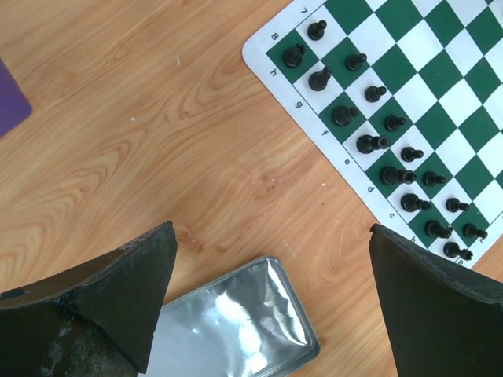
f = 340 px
Query: I need the approach-axis distance from the fingertips to the board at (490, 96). I need it in inches.
Result: Approx. 9.1 in
Query: Tell me if the board is further right than the fingers. (Y/N)
Result: Y
